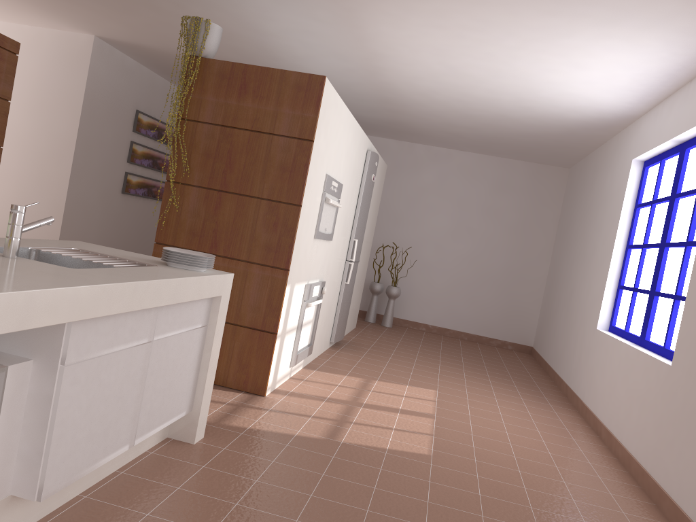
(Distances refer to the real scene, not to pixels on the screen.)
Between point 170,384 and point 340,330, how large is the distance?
11.2 feet

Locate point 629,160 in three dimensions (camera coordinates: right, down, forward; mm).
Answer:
(2368, -850, 5079)

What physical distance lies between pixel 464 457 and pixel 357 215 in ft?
9.25

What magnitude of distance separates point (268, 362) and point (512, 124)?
12.3ft

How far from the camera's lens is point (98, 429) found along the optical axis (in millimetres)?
1982

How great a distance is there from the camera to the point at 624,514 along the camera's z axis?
116 inches

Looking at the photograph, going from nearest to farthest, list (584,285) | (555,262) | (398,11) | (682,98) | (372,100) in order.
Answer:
(398,11) → (682,98) → (584,285) → (372,100) → (555,262)

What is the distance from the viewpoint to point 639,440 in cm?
359

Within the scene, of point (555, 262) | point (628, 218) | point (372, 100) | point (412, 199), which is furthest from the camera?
point (412, 199)

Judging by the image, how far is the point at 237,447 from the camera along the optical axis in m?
2.83

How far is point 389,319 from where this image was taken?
7.92m

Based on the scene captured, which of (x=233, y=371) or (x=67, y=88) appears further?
(x=67, y=88)

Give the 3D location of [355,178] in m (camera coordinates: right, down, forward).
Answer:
(0.07, -0.73, 5.34)

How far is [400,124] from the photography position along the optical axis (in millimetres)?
7187

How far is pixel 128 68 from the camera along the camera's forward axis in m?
6.42

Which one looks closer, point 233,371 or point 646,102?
point 233,371

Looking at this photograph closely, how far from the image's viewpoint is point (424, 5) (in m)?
3.56

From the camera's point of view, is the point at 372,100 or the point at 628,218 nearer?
the point at 628,218

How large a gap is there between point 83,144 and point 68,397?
15.7 feet

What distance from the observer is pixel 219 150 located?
3.76 meters

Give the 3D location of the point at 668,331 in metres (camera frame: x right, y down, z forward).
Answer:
(1.99, 0.44, 3.74)

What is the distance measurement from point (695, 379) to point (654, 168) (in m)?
2.49

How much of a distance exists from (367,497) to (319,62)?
3806 mm
